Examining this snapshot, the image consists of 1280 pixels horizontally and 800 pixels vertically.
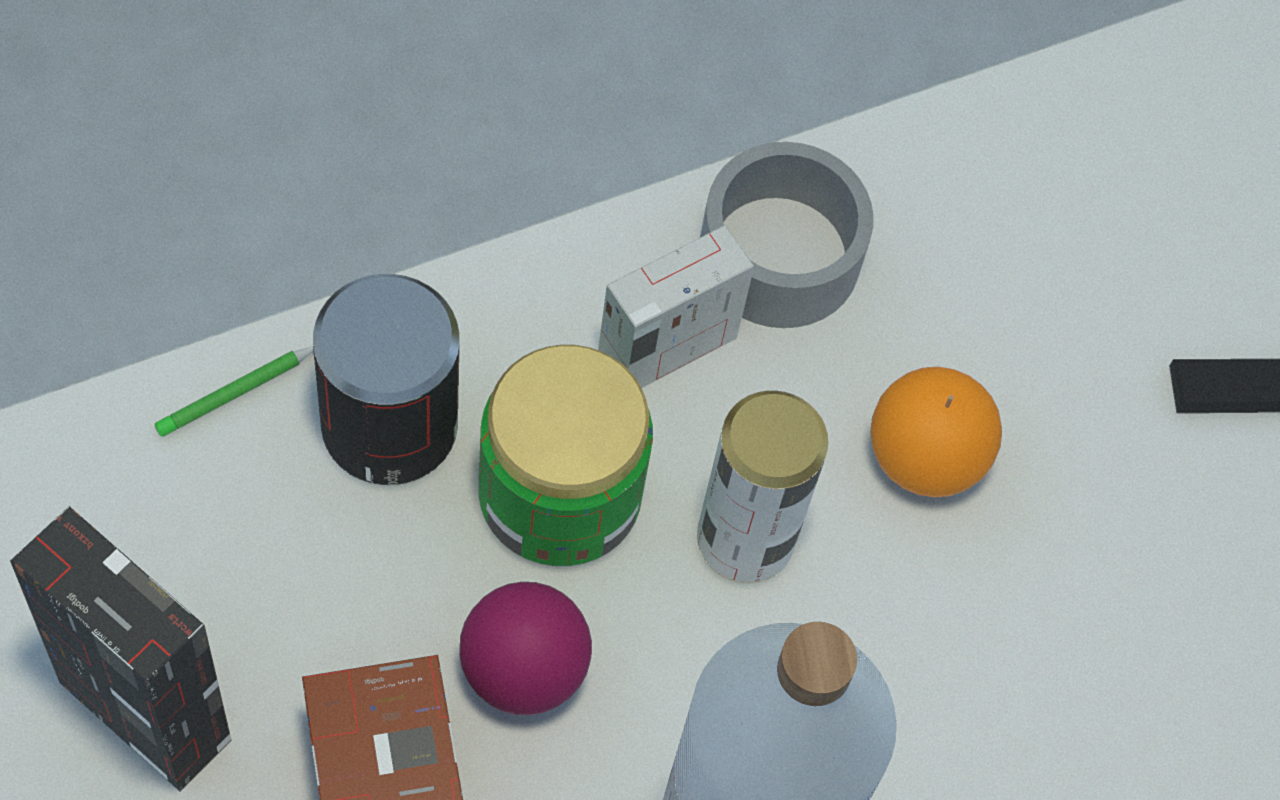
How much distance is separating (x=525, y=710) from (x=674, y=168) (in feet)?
3.64

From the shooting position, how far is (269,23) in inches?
91.69

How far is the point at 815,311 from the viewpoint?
1.39 meters

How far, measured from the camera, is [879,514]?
1351mm

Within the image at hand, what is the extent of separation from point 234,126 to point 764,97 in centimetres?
49.3

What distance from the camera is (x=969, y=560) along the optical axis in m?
1.34

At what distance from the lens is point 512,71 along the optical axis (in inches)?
91.57

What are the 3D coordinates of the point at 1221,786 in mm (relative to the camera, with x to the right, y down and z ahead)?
(304, 202, 1298)

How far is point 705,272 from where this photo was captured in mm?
1310

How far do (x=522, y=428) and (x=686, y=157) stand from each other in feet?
3.56

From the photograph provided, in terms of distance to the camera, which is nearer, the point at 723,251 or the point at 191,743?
the point at 191,743

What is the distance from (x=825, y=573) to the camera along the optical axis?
1334 millimetres

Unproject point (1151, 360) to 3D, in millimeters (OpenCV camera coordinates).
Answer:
(289, -22, 1405)

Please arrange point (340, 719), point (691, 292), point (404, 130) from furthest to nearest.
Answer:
point (404, 130)
point (691, 292)
point (340, 719)

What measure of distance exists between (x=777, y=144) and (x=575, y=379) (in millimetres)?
217

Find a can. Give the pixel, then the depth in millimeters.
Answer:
(761, 485), 1210 millimeters

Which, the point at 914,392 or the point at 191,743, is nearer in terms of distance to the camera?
the point at 191,743

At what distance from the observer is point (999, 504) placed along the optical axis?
4.460 ft
